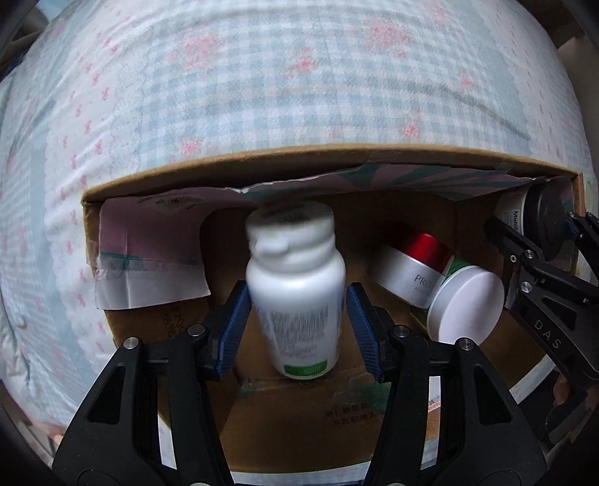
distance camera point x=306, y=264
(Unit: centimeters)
9.2 centimeters.
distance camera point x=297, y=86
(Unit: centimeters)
14.9 centimeters.
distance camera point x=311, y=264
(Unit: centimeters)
9.3 centimeters.
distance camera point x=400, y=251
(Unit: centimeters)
12.9 centimeters.
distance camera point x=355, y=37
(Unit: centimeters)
14.4 centimeters.
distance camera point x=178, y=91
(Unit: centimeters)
14.5 centimeters.
